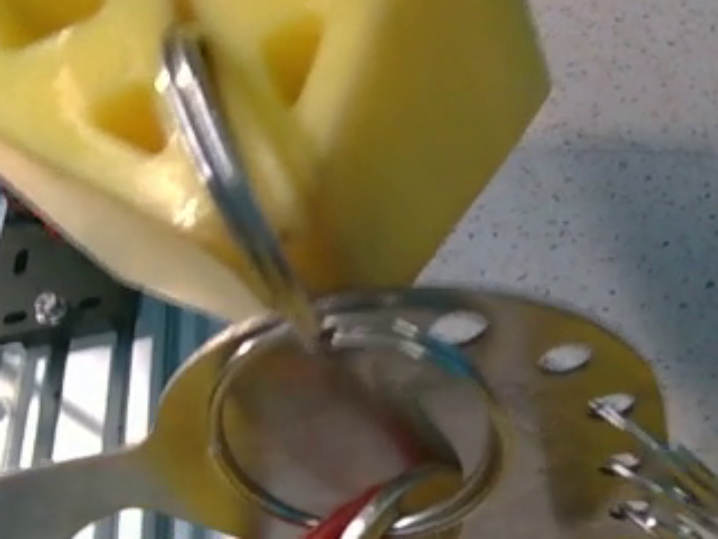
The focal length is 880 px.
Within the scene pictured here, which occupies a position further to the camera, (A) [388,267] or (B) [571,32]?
(B) [571,32]

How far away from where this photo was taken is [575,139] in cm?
42.6

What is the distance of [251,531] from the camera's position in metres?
0.094

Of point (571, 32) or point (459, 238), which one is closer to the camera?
point (459, 238)

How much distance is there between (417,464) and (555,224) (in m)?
0.322

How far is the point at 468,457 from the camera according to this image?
0.272ft

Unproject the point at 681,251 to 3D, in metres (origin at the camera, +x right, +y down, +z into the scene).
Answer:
(0.138, -0.008, 0.369)

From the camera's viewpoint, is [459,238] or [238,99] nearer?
[238,99]

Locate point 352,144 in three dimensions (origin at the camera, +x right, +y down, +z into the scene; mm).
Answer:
(0, -9, 60)

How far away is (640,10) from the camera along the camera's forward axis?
486mm

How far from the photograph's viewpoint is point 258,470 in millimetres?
85

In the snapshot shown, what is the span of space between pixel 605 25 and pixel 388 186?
45.8cm

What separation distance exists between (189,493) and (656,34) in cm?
44.3

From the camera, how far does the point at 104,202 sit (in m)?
0.064

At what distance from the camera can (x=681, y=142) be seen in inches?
16.22

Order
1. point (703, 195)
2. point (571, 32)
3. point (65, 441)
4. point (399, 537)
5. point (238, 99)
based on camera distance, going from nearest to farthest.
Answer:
point (238, 99)
point (399, 537)
point (65, 441)
point (703, 195)
point (571, 32)

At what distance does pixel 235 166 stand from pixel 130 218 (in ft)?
0.034

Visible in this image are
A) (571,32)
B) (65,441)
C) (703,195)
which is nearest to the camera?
(65,441)

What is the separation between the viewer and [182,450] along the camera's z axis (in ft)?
0.282

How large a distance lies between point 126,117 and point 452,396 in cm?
3.5

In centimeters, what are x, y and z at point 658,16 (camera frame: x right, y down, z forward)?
(16.7, -14.1, 47.8)

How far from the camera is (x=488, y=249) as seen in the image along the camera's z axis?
1.277 ft
